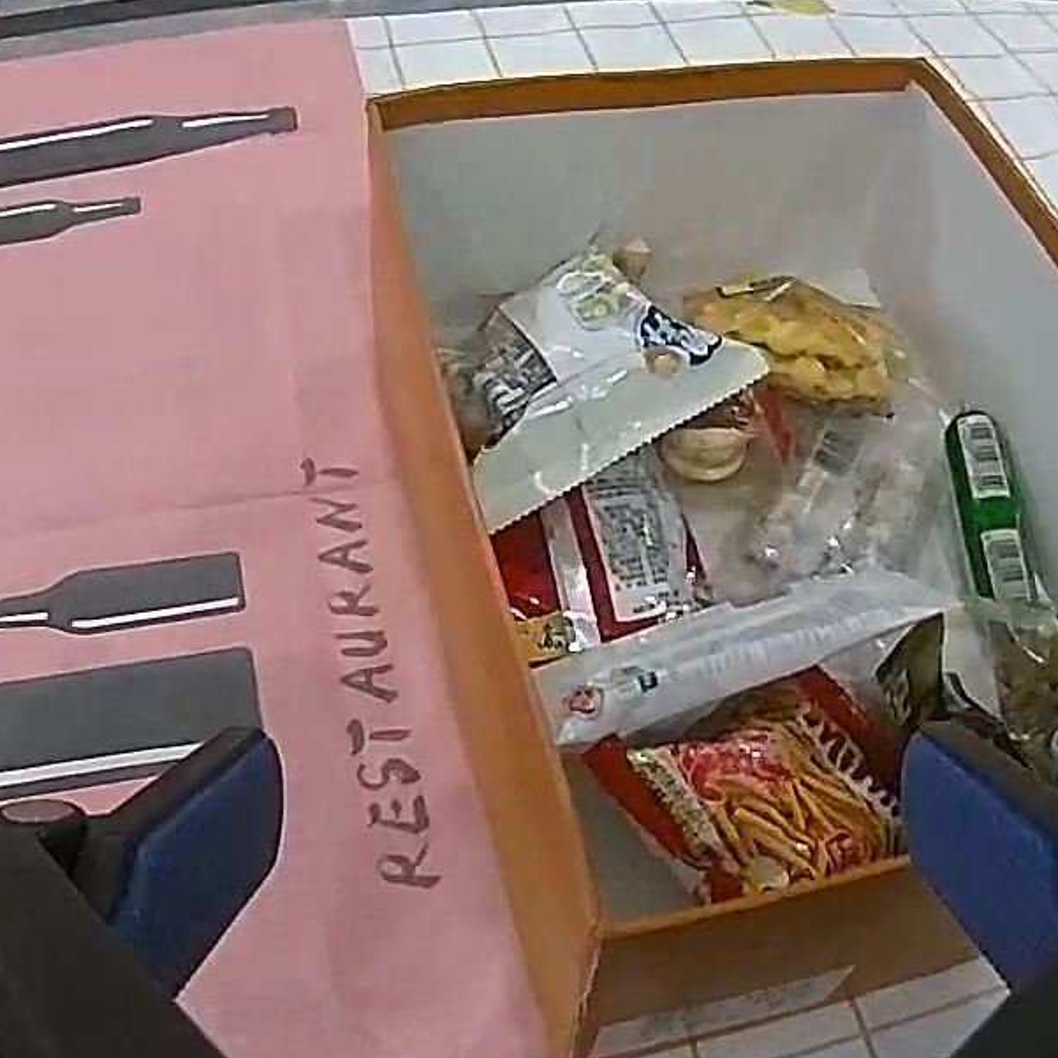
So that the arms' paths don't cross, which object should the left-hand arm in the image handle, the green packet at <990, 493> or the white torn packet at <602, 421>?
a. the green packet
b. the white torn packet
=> b.
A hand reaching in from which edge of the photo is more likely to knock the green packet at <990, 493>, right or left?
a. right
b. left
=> a.
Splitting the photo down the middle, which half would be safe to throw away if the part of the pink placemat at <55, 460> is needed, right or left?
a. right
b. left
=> a.
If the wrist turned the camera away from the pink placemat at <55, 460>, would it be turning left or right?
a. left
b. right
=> b.
